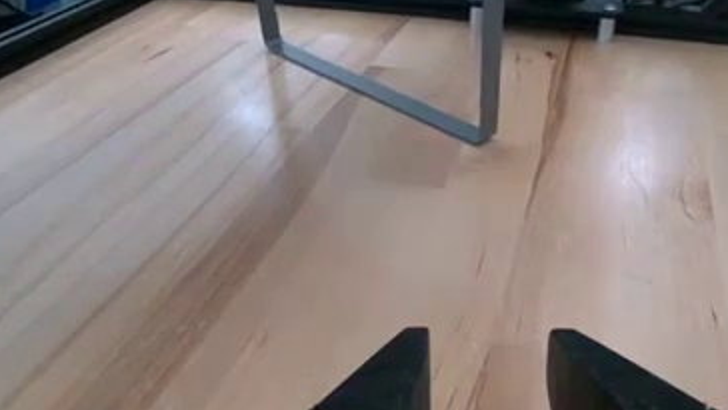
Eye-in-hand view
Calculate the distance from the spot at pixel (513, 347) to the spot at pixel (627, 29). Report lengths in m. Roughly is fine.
~0.37 m

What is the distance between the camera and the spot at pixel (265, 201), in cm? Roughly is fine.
~34 cm

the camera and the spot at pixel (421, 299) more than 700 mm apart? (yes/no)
no

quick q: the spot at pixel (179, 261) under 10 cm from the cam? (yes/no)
no

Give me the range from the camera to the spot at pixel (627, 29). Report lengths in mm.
~519 mm

